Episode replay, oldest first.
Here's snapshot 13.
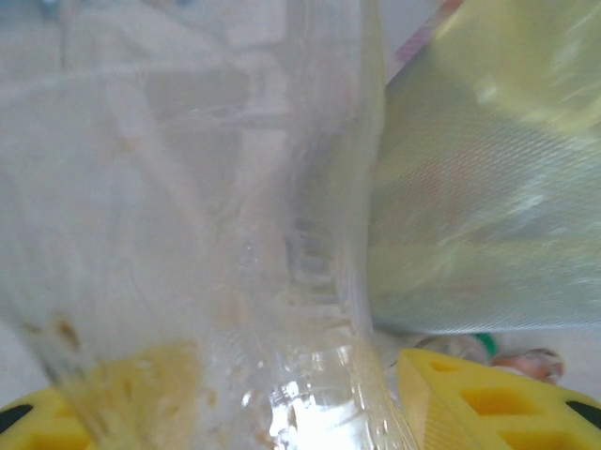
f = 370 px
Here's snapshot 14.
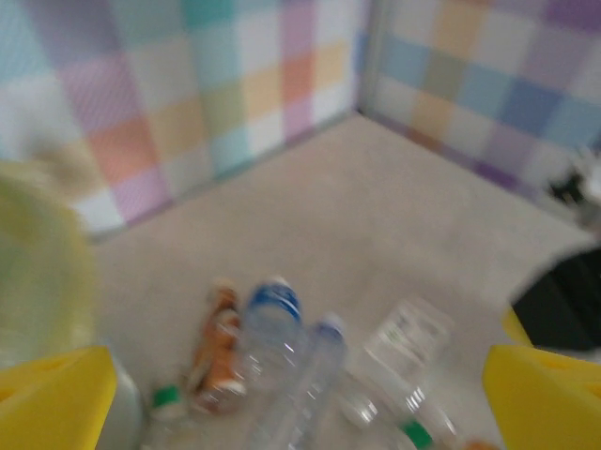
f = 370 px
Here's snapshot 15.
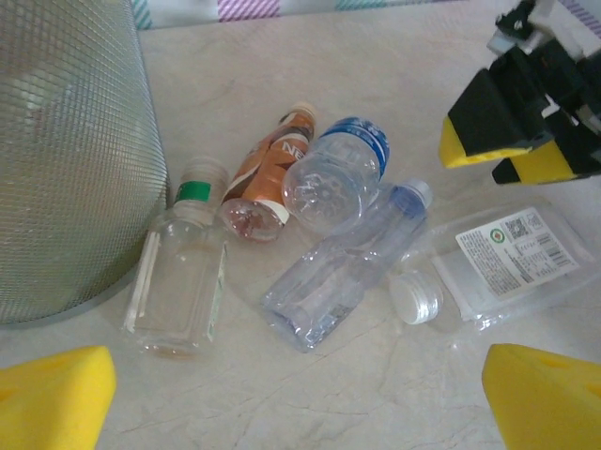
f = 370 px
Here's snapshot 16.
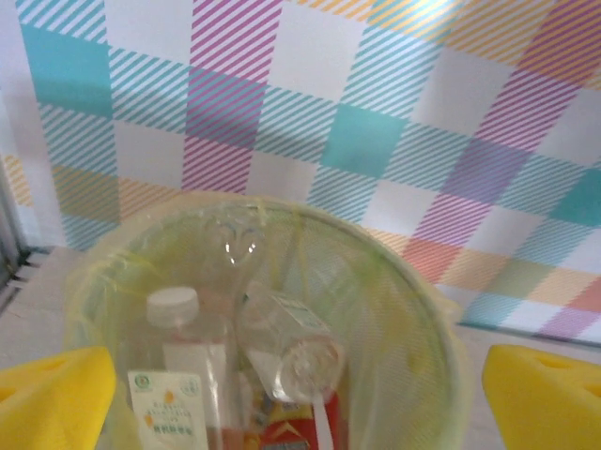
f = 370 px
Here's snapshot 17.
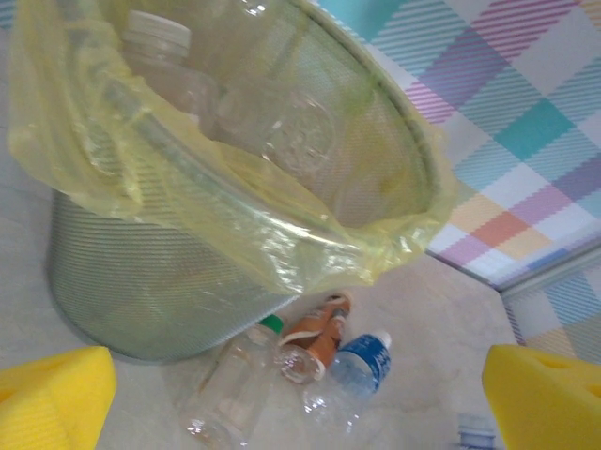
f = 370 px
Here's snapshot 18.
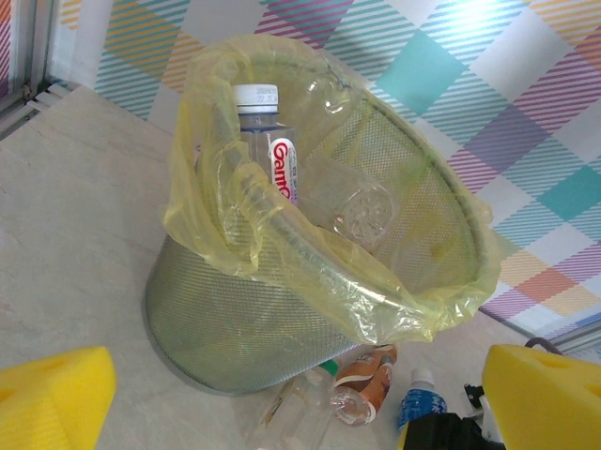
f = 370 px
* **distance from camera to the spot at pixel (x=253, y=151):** 23.2 cm
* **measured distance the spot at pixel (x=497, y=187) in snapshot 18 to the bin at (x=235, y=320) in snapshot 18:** 52.5 cm
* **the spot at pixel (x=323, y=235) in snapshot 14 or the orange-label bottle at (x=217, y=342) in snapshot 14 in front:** The orange-label bottle at (x=217, y=342) in snapshot 14
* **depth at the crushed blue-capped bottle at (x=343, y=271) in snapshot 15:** 32.7 cm
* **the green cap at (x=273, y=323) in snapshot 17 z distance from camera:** 40.7 cm
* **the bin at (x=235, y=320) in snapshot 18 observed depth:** 28.7 cm
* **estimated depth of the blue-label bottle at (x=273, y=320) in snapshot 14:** 40.9 cm
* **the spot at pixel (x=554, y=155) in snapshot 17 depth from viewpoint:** 61.4 cm
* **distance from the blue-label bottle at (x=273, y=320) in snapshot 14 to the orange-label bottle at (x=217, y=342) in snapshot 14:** 6.4 cm
